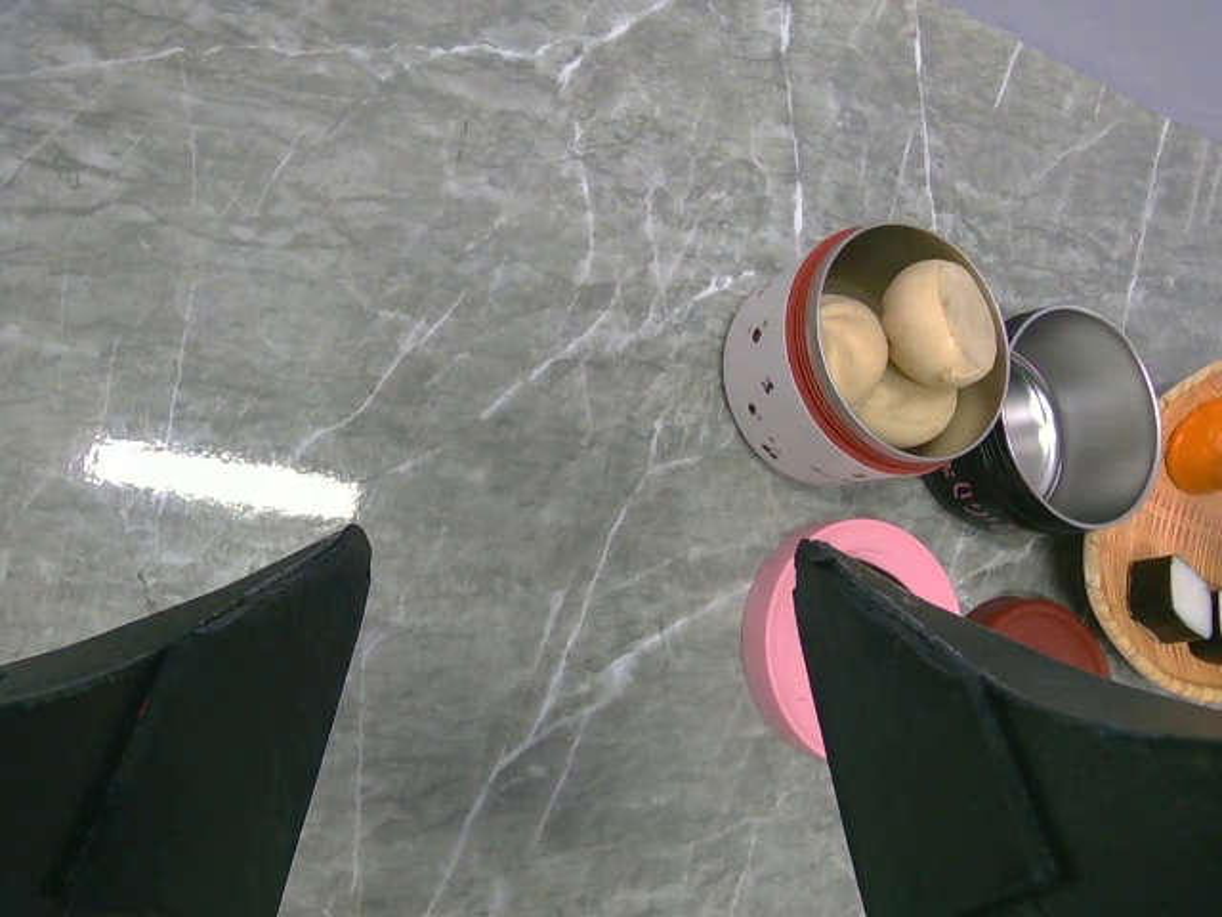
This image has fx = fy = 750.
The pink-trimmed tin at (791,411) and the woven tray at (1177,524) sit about 13.2 inches from each other.
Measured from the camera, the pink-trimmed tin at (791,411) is 13.0 inches away.
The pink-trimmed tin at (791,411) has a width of 5.1 inches.
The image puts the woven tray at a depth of 19.1 inches.
